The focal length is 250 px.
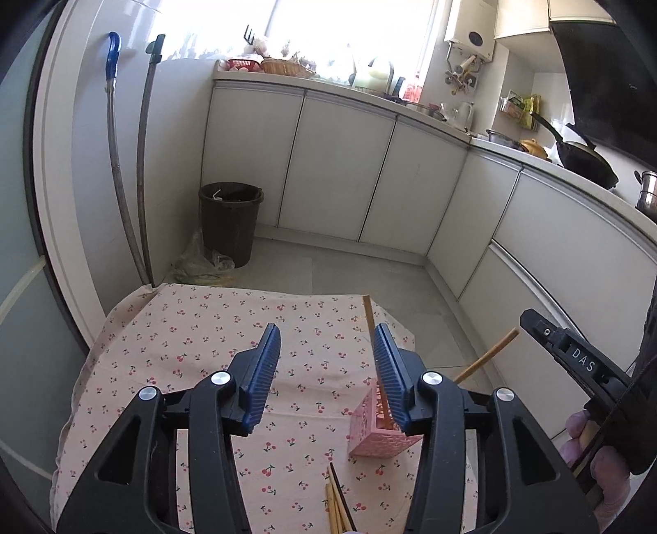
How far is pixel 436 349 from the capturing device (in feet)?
2.85

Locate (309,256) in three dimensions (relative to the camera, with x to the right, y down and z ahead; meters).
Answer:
(-0.088, -0.054, 1.212)

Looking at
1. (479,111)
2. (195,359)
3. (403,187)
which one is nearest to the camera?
(195,359)

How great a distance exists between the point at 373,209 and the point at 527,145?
0.96m

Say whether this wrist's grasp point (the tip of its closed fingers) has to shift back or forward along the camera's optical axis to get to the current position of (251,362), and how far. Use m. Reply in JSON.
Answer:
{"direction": "back", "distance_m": 0.047}

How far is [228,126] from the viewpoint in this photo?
892mm

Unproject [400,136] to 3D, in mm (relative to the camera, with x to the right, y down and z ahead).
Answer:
(316, -579, 975)

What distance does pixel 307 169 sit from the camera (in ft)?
3.40

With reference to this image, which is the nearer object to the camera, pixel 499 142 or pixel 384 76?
pixel 499 142

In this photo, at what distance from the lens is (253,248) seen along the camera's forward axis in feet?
3.78

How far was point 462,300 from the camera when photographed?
3.247ft

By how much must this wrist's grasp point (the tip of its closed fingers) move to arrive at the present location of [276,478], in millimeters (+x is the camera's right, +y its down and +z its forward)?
(-64, 228, 100)

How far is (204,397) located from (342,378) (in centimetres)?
35.6

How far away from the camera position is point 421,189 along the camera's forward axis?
1120 millimetres

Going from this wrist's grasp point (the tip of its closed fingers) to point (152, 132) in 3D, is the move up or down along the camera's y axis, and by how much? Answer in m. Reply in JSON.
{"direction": "up", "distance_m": 0.424}

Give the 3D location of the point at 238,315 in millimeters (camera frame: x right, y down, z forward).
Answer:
(-166, 87, 446)

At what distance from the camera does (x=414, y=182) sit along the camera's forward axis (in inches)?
43.25

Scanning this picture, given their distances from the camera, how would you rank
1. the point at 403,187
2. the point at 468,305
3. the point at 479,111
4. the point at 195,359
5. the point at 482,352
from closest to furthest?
1. the point at 195,359
2. the point at 482,352
3. the point at 468,305
4. the point at 403,187
5. the point at 479,111

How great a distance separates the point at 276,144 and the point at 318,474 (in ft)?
3.55

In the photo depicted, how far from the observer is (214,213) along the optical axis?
0.83m

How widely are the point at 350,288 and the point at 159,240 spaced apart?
78.4 centimetres

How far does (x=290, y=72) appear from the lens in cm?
86.2

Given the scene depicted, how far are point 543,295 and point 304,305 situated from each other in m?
0.72

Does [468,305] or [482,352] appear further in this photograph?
[468,305]

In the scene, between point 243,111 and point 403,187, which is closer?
point 243,111

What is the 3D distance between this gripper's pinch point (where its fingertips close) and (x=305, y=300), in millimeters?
398

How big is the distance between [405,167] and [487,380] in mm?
973
